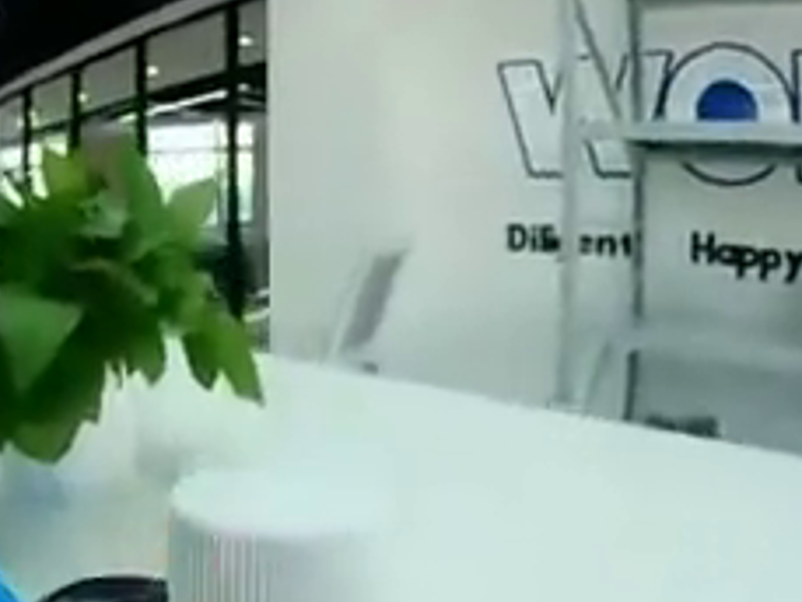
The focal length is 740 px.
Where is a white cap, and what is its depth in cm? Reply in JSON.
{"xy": [274, 547], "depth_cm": 8.0}
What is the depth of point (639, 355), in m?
2.262
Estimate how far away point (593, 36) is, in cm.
209.3
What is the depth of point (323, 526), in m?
0.082
